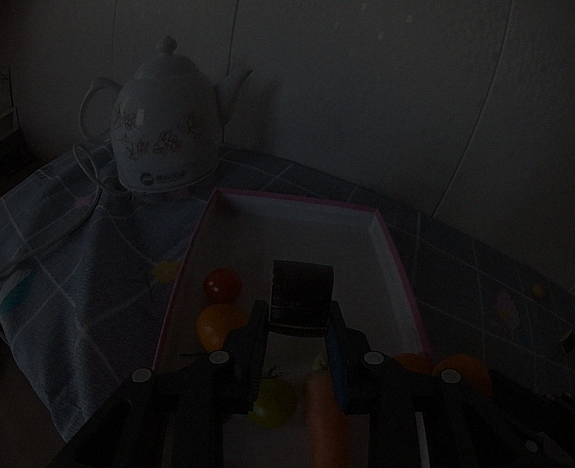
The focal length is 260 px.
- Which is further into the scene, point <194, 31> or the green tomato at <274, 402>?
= point <194, 31>
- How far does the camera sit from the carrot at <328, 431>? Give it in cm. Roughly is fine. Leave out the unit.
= 12
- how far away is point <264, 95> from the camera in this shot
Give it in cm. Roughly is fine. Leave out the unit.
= 38
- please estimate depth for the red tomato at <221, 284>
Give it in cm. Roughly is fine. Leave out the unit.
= 19
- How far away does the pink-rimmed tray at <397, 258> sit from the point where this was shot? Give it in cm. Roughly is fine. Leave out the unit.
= 24
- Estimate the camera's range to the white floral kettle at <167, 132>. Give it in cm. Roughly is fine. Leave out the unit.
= 25
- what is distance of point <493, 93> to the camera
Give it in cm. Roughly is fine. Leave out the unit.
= 23
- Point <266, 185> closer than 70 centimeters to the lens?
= Yes
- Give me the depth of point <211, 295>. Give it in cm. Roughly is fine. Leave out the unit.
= 19
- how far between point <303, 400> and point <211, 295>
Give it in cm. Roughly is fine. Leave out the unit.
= 10
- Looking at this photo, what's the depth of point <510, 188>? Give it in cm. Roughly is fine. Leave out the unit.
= 28
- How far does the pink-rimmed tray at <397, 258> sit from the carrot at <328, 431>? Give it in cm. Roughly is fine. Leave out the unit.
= 17
